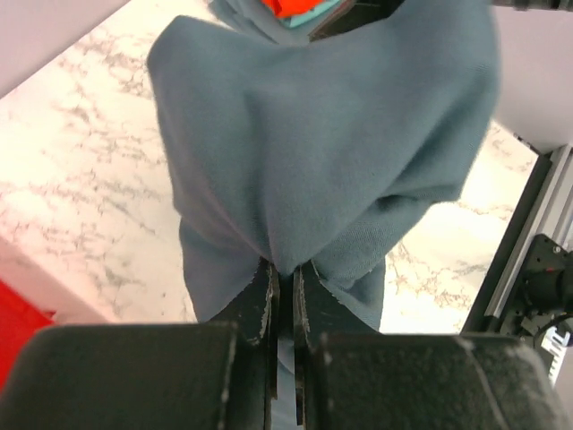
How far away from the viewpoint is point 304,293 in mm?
97

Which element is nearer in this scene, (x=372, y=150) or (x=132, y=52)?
(x=372, y=150)

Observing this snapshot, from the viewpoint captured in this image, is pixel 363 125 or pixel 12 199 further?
pixel 12 199

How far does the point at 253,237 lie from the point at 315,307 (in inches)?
1.85

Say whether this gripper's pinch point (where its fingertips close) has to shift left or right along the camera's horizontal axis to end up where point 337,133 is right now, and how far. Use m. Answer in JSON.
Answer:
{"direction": "right", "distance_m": 0.018}

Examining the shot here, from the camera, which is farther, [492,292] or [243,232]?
[492,292]

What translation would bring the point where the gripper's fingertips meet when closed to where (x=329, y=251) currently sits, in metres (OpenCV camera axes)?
(0.016, -0.005, -0.016)

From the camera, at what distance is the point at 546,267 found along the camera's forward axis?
564 millimetres

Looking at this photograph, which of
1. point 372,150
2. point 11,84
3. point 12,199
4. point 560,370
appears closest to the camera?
point 372,150

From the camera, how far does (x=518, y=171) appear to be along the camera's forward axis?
0.619 m

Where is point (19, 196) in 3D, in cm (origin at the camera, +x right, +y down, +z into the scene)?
(-33.9, -2.4, 43.2)

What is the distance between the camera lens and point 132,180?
468mm

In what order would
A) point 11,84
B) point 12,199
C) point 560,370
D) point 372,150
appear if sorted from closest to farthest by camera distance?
1. point 372,150
2. point 12,199
3. point 11,84
4. point 560,370

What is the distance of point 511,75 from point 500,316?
417 millimetres

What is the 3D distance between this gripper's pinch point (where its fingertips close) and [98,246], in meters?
0.375

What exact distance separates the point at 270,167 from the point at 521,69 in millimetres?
664

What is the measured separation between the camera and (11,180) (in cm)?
43.5

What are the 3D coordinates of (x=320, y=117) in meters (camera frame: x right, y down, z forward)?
(0.011, -0.037, 0.130)

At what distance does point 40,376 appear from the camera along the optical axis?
0.031 meters

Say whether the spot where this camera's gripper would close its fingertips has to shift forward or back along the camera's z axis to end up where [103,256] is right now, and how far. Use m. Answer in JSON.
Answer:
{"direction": "forward", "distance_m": 0.286}

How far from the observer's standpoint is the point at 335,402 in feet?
0.102

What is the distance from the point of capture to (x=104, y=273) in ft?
1.411

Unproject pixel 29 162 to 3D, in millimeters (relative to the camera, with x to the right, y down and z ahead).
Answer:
(-337, -69, 446)

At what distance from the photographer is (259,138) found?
0.436 feet

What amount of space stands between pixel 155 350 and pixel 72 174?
0.506 m

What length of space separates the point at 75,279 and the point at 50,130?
0.205 meters

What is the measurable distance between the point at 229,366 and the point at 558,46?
2.363ft
